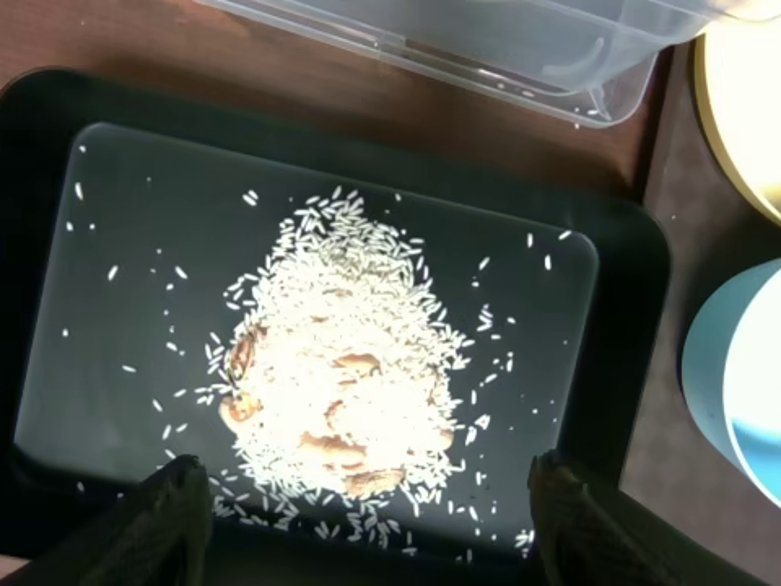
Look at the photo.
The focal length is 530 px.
Question: Where is the black tray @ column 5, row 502 vertically relative to where my hand is pointing, in the wrist camera image, in m? Round it.
Answer: down: 0.11

Question: Would the hand remain short of the black tray following a 0.04 m forward move along its axis? (yes/no)
Answer: yes

